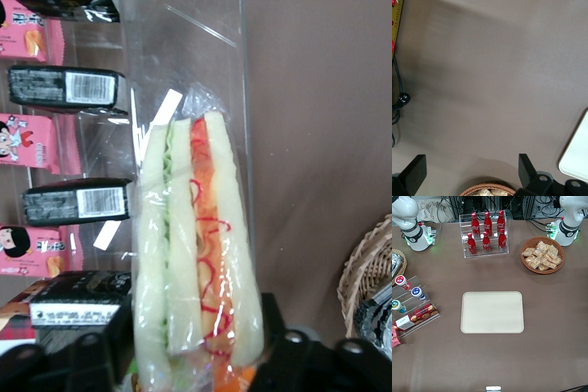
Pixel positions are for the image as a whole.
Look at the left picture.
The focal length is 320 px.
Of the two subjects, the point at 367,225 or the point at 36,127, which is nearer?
the point at 36,127

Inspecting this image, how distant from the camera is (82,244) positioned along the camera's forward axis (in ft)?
1.091

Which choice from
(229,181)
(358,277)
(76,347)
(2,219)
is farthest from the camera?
(2,219)

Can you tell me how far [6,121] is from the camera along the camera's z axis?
0.301 meters

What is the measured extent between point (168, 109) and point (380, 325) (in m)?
0.267

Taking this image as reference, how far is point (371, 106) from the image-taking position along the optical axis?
1.076 ft

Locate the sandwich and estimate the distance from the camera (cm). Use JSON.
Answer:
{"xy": [195, 245], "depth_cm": 14.2}

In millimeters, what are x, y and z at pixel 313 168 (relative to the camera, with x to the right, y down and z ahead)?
(132, -31, 342)

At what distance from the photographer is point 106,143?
0.352 meters

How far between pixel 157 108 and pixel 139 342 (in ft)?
0.554

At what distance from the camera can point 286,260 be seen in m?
0.358

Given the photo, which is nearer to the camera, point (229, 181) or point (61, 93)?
point (229, 181)

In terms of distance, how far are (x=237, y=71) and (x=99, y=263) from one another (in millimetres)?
264

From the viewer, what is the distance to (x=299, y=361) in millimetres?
88

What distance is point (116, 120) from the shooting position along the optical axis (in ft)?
1.129

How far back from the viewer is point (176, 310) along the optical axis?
0.124 meters

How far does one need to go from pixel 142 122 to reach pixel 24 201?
0.098 metres

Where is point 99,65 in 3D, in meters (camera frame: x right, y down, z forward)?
(-0.104, -0.141, 0.348)
